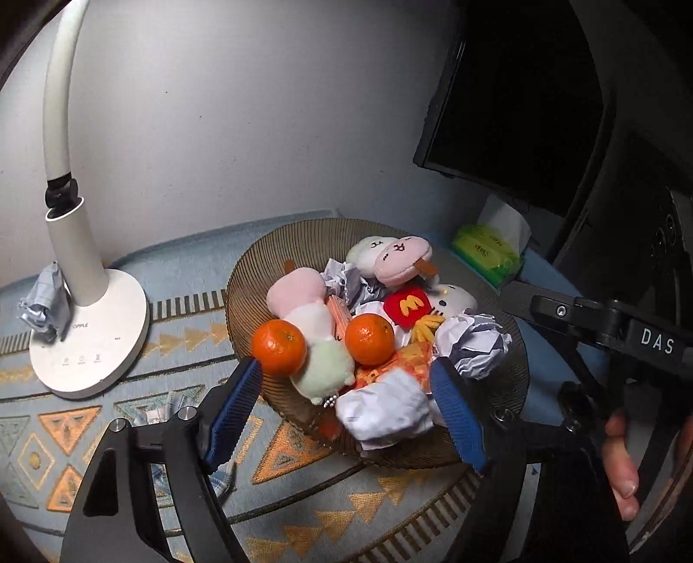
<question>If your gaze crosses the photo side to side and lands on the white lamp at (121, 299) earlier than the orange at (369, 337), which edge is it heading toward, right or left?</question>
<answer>right</answer>
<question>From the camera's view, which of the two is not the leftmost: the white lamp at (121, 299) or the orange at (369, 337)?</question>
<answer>the orange</answer>
